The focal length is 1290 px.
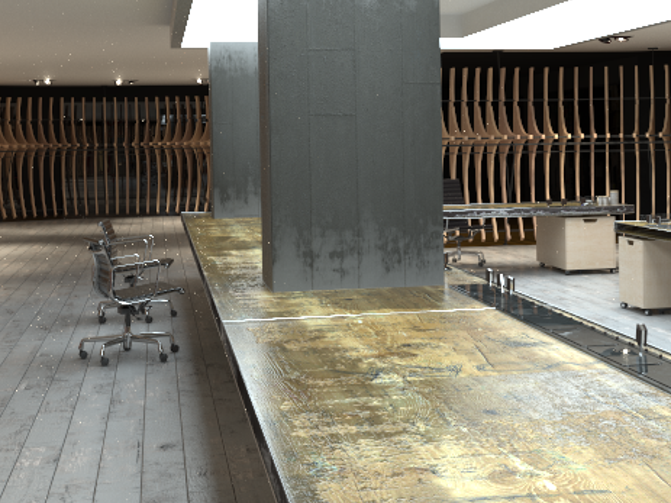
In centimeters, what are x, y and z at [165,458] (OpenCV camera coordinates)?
(-80, 98, 632)

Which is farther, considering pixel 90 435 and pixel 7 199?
pixel 7 199

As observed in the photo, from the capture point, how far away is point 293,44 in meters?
6.49

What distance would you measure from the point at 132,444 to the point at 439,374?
9.49 feet

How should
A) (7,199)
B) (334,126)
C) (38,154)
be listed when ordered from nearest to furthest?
(334,126) → (38,154) → (7,199)

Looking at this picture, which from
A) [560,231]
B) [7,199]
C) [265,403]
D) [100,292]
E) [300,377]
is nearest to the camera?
[265,403]

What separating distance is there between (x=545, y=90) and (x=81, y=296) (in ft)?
25.5

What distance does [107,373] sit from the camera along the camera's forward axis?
28.6 ft

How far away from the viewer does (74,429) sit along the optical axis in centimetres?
704

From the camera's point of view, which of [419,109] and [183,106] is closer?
[419,109]

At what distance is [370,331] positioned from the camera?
5.14 m

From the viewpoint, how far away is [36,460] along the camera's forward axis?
252 inches

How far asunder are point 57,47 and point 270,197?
11029 mm

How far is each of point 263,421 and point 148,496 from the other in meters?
2.27

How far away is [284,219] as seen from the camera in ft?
21.5

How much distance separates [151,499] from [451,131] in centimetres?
1285

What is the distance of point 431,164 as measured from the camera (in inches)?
261

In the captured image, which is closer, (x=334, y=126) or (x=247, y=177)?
(x=334, y=126)

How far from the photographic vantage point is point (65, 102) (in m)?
29.4

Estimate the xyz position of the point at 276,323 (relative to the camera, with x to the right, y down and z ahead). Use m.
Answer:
(-0.24, 0.30, 5.43)

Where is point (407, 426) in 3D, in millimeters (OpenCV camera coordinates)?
(193, 460, 3417)

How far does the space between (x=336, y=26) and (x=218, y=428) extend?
2.20 meters

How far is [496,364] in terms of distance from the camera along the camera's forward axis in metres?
4.30
